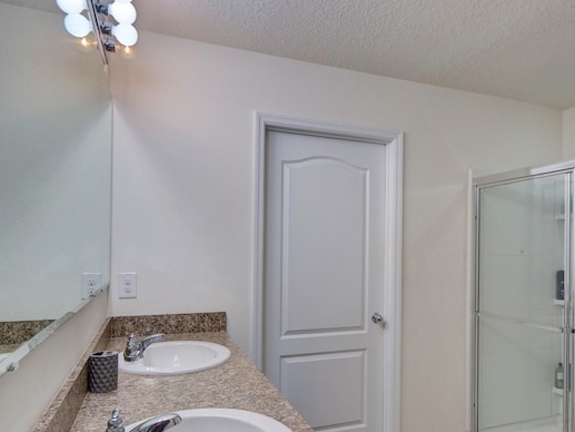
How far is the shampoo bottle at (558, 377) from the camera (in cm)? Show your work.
Endpoints: (559, 362), (558, 389)
True size ≈ 15.4 cm
Size in the image = √((559 − 558)² + (389 − 362)²) = 27 px
Focal length ≈ 410 px
Distance = focal length × true size / size in the image = 410 × 15.4 / 27 = 233.9 cm
